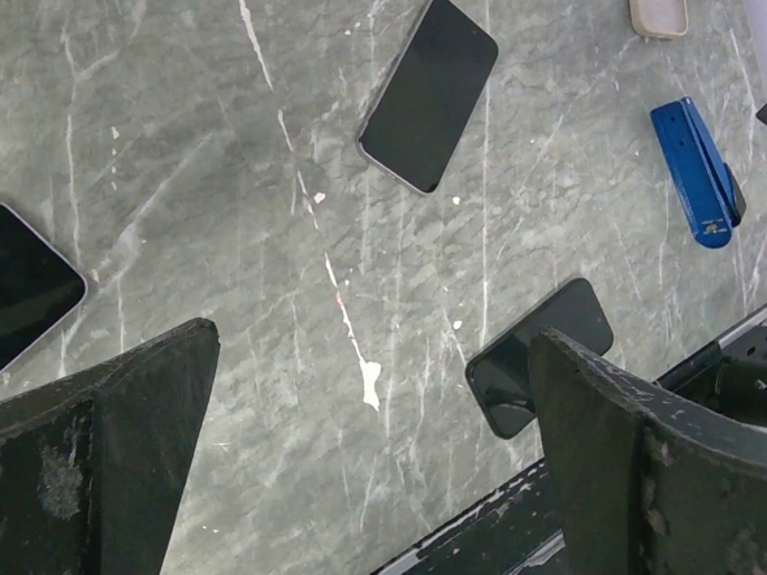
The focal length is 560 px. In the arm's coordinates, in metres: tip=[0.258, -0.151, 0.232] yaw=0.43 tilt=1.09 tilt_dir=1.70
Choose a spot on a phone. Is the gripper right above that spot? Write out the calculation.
Phone: pixel (420, 116)
Where the gripper would land: (207, 333)
Gap right in the image ≈ 0.142 m
Gap up in the image ≈ 0.161 m
Image right, in the arm's axes = (cos(yaw), sin(yaw)) = (cos(0.43), sin(0.43)) = (0.909, 0.417)
Image up, in the arm's axes = (-sin(yaw), cos(yaw)) = (-0.417, 0.909)
Move = gap right * image right + gap up * image up = 0.142 * (0.909, 0.417) + 0.161 * (-0.417, 0.909) = (0.062, 0.206) m
Goal = tip + move = (0.258, -0.151) + (0.062, 0.206) = (0.320, 0.055) m
Distance to move = sqrt(0.062^2 + 0.206^2) = 0.215 m
Lined up (within 0.02 m)? 0.215 >= 0.02, so no
